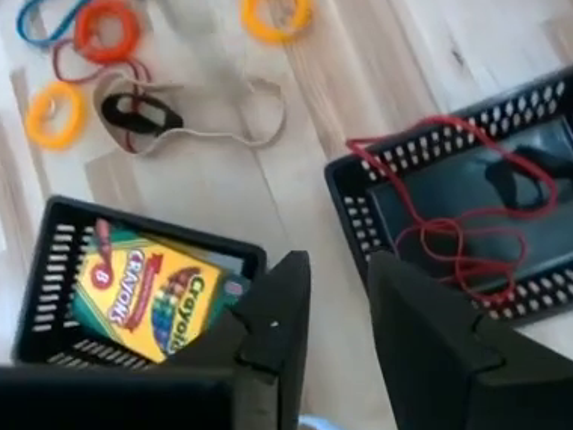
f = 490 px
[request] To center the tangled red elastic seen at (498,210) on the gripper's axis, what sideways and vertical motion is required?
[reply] To line the gripper up with the tangled red elastic seen at (498,210) in its own frame, it should move 11.2cm right and 6.0cm down.
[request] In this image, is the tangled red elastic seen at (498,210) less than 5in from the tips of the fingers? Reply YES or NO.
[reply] NO
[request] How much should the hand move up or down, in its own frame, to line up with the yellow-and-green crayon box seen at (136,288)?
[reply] In the end effector's frame, the vertical correction needed to align with the yellow-and-green crayon box seen at (136,288) is 11.8cm down.
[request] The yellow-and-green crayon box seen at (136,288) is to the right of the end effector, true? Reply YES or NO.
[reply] NO
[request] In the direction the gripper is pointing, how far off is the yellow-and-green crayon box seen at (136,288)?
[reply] The approach-axis offset between the TCP and the yellow-and-green crayon box seen at (136,288) is 17.7cm.
